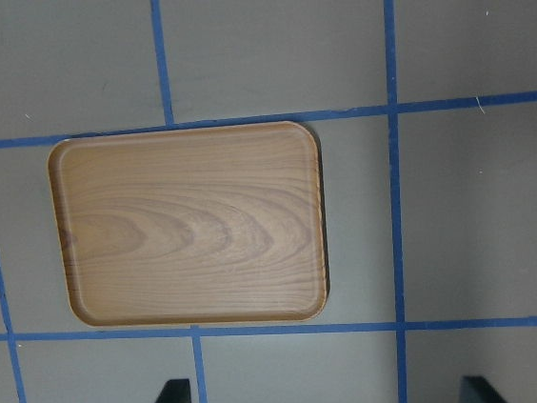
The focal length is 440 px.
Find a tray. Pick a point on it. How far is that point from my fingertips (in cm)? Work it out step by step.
Where the fingertips would meet: at (322, 388), depth: about 16.0 cm
Tray: at (187, 226), depth: about 50.3 cm
Ahead = object depth - fingertip depth = 50.3 - 16.0 = 34.3 cm
Right of the fingertips: about -12.7 cm
Down from the fingertips: about -6.2 cm
Straight-line distance = sqrt(ahead^2 + right^2 + down^2) = sqrt(34.3^2 + (-12.7)^2 + (-6.2)^2) = 37.1 cm
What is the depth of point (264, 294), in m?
0.508
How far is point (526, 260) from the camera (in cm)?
47.3
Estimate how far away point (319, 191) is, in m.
0.471
